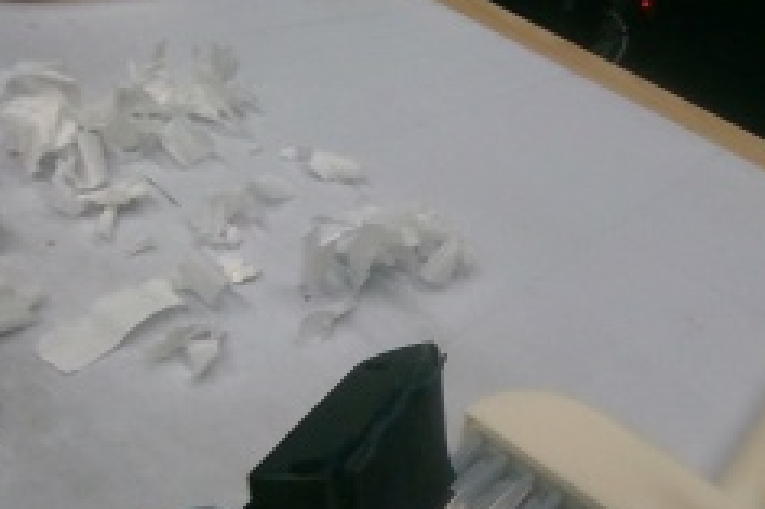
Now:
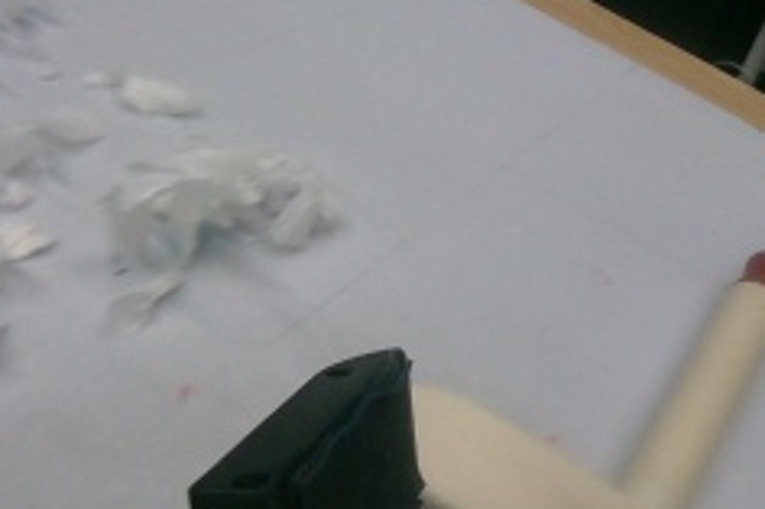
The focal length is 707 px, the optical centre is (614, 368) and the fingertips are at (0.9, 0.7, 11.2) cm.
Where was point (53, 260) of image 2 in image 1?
[258, 287]
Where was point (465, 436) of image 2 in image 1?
[579, 430]
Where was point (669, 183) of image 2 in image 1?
[753, 247]
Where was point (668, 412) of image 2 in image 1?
[755, 433]
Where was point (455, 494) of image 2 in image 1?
[575, 477]
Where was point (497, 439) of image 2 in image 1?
[607, 435]
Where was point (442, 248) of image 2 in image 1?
[559, 292]
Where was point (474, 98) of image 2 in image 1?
[585, 174]
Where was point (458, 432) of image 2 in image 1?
[573, 427]
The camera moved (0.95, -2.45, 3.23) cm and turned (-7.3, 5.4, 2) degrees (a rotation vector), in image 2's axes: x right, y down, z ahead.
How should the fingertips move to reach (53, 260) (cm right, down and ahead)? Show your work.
Match in image 1: (258, 287)
Lens distortion: small
Without the rotation = (258, 287) rotated by (7.3, -5.4, -2) degrees = (156, 201)
Shift in x = 156 - 53 = 103 px
Pixels from centre = 156 - 614 = -458 px
Depth = (focal length · move right - pixels from centre · move ahead) / shift = (707 · 0.95 - (-458) · 3.23) / 103 = (671.65 - (-1479.34)) / 103 = 2150.99 / 103 = 20.9 cm
Right of the camera ≈ -16.8 cm
Down from the camera ≈ -3.2 cm
Offset = (right, down, depth) - fingertips = (-16.8, -3.2, 20.9) - (0.9, 0.7, 11.2) = (-17.7, -3.9, 9.7) cm
Would closing now pinch that exact spot? no
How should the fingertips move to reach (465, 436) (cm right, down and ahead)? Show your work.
Match in image 1: (579, 430)
Lens distortion: small
Without the rotation = (579, 430) rotated by (7.3, -5.4, -2) degrees = (512, 342)
Shift in y = 342 - 436 = -94 px
Pixels from centre = 342 - 368 = -26 px
Depth = (focal length · move down - pixels from centre · move ahead) / shift = (707 · (-2.45) - (-26) · 3.23) / (-94) = (-1732.15 - (-83.98)) / (-94) = -1648.17 / (-94) = 17.5 cm
Right of the camera = (x - centre x) · depth / focal length = (465 - 614) · 17.5 / 707 = -3.7 cm
Down from the camera = (y - centre y) · depth / focal length = (436 - 368) · 17.5 / 707 = 1.7 cm
Offset = (right, down, depth) - fingertips = (-3.7, 1.7, 17.5) - (0.9, 0.7, 11.2) = (-4.6, 1.0, 6.3) cm
Would closing now pinch that exact spot? no
